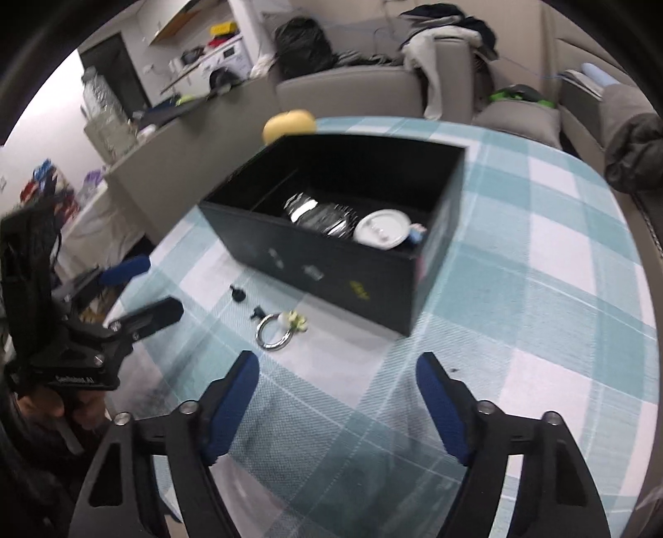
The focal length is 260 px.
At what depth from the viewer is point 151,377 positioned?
170 mm

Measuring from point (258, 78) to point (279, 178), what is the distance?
1.145 ft

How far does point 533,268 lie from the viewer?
0.516ft

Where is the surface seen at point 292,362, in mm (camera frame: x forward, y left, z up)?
(158, 30, -49)

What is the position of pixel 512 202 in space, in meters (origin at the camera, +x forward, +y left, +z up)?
(0.202, -0.173, 0.084)

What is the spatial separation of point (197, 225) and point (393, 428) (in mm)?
319

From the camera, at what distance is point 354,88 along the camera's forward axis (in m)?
1.03

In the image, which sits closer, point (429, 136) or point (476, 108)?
point (429, 136)

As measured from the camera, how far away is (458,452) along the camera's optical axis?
61 millimetres

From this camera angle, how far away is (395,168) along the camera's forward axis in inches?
7.41

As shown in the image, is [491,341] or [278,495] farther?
[491,341]

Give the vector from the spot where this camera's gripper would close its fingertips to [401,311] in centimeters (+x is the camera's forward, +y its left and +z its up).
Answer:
(0.2, -3.1, 2.4)

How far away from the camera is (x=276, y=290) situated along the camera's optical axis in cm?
19.6

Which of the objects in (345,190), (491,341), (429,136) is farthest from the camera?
(429,136)

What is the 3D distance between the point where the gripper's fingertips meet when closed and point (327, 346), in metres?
0.03

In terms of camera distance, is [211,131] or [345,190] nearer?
[345,190]

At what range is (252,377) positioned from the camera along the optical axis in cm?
10.5

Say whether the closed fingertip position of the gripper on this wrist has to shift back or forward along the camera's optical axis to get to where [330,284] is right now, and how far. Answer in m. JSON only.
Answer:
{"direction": "forward", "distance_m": 0.023}

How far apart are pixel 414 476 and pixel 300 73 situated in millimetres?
1762

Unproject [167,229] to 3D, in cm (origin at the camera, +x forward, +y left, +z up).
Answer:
(35.9, 29.4, 9.8)

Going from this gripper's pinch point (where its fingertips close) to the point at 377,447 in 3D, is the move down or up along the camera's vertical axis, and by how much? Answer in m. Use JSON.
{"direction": "down", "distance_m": 0.051}

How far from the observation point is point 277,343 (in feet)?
0.54

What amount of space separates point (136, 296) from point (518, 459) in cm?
39.1

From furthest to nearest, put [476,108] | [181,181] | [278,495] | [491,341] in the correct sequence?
1. [476,108]
2. [181,181]
3. [491,341]
4. [278,495]

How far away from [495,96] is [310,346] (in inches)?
64.80

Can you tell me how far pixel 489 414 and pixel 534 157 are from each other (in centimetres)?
36.7

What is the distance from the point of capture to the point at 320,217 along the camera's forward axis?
0.648ft
